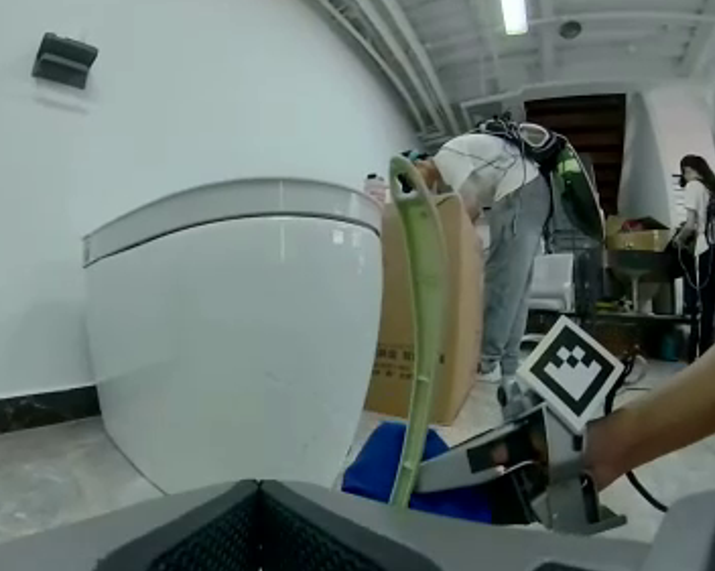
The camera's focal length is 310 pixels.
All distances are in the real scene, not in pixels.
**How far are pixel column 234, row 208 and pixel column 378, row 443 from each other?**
28.7 centimeters

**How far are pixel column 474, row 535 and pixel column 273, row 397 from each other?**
31.5 centimeters

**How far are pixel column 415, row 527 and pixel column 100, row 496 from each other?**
55.7 centimeters

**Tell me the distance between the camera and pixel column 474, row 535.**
6.9 centimeters

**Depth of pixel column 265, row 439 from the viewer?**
34.4 centimeters

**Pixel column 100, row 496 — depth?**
30.7 centimeters

